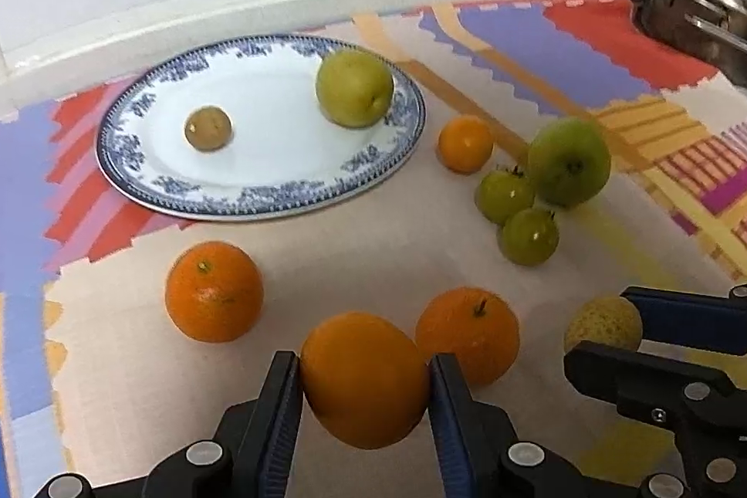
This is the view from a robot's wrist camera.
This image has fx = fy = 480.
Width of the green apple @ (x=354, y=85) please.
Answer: Approx. 48 mm
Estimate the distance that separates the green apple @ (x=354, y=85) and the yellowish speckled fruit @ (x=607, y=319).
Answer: Approx. 199 mm
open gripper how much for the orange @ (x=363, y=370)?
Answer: Approx. 31 mm
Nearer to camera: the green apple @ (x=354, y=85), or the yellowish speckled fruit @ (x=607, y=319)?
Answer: The yellowish speckled fruit
